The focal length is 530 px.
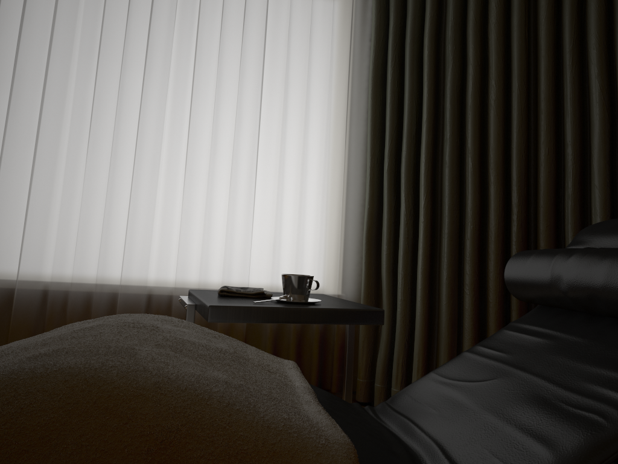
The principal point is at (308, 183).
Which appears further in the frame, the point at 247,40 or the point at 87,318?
the point at 247,40

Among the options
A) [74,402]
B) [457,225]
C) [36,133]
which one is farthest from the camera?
[36,133]

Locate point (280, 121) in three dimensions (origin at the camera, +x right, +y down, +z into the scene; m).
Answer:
(-0.14, -0.31, 2.60)

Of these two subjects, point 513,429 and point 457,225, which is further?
point 457,225

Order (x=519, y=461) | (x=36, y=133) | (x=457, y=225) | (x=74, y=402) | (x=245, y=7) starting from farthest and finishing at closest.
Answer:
(x=245, y=7)
(x=36, y=133)
(x=457, y=225)
(x=519, y=461)
(x=74, y=402)

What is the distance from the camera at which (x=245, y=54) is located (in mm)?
2596

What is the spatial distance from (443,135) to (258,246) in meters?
0.99

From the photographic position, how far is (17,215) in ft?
7.75

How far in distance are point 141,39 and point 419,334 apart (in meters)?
1.85

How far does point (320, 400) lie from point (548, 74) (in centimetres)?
168

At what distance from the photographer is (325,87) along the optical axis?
2.66 m

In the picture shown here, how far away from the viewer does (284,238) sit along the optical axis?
2543 millimetres

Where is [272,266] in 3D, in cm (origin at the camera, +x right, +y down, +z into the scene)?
(-17, 38, 249)

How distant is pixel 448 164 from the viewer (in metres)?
2.28

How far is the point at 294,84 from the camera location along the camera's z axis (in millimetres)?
2644

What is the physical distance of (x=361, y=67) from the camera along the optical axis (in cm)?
270

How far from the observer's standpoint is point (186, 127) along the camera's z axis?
2.54 meters

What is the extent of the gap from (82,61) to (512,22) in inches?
75.7

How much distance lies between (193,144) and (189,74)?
349 millimetres

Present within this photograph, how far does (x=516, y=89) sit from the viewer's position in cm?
219

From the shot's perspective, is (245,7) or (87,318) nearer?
(87,318)

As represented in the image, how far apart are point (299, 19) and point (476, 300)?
159 centimetres

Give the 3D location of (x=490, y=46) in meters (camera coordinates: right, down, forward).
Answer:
(0.78, -0.59, 2.28)
